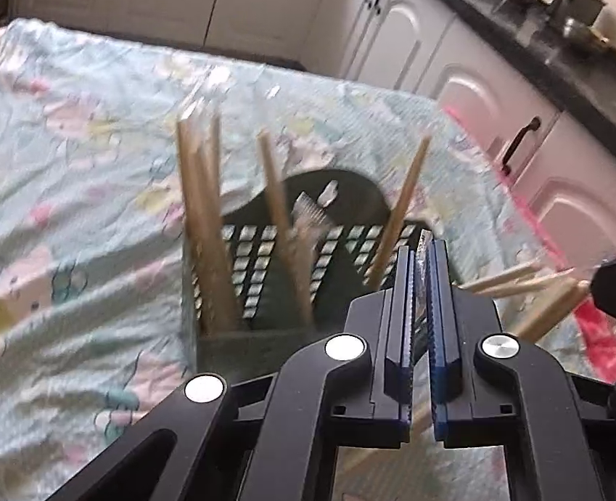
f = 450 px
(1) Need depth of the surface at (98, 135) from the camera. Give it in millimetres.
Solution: 440 mm
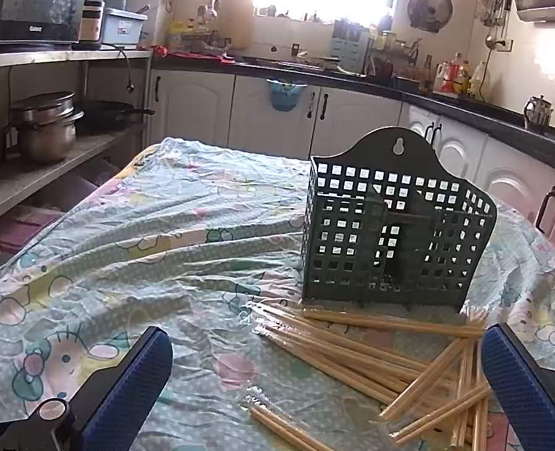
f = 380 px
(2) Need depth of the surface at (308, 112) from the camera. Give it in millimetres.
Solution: 1756 mm
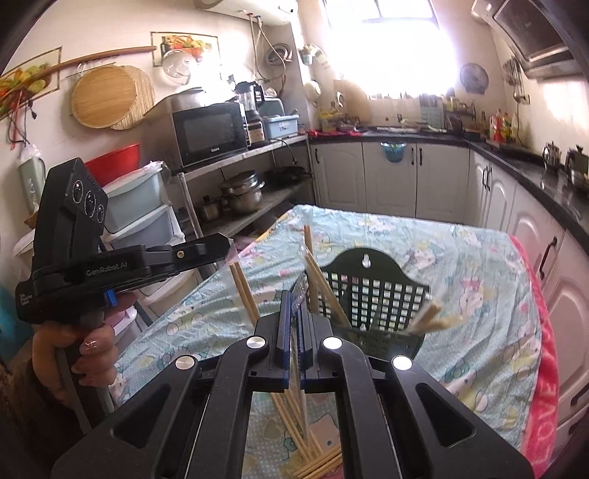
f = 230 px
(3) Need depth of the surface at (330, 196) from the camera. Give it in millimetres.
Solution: 1875 mm
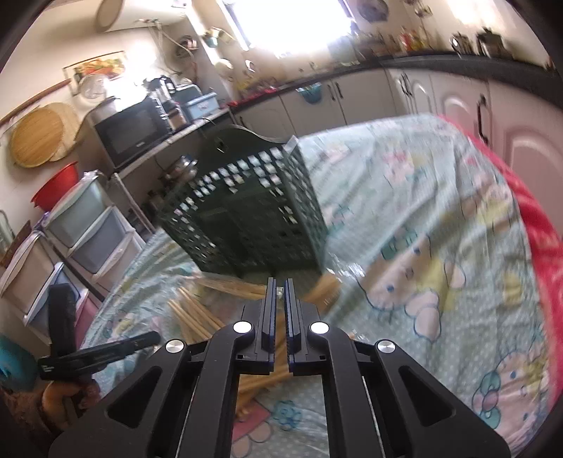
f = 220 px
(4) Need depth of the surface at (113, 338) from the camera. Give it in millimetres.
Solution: 260 mm
